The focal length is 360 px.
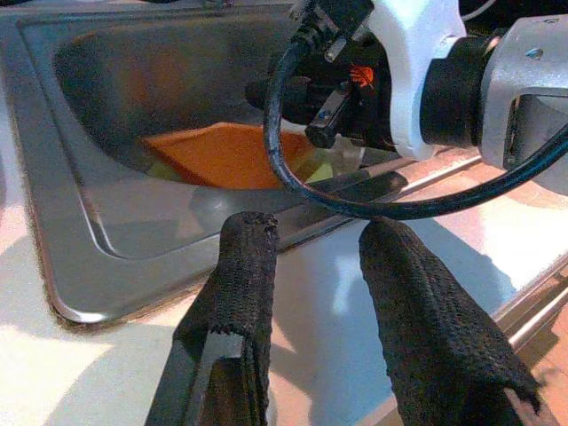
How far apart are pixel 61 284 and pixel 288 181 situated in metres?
0.093

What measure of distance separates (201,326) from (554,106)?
13.5 cm

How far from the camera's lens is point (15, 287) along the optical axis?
0.439 feet

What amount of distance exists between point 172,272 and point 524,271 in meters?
0.166

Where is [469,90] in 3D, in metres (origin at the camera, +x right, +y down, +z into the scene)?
(0.070, -0.048, 0.137)

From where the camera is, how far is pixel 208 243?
0.154m

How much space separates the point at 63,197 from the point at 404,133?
16.1 centimetres

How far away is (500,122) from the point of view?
136 millimetres

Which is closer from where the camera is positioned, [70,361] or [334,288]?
[70,361]

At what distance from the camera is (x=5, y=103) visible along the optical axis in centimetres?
24.9

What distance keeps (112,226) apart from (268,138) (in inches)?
3.17

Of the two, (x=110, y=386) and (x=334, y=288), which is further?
(x=334, y=288)

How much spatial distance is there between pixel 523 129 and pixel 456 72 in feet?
0.108

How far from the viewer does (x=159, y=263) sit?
143mm

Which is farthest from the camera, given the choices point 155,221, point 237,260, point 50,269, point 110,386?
point 155,221

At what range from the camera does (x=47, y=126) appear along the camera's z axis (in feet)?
0.733

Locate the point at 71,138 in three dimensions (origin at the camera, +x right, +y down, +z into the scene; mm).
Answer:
(-130, -47, 215)

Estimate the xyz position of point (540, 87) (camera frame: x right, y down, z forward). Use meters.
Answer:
(0.087, -0.044, 0.123)

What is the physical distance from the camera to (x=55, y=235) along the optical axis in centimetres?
15.2

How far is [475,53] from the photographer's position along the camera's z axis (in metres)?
0.137

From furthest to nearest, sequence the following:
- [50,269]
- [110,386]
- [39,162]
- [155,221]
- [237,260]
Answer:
[39,162]
[155,221]
[50,269]
[110,386]
[237,260]

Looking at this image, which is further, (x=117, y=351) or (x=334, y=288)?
(x=334, y=288)

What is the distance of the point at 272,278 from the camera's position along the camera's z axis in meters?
0.078
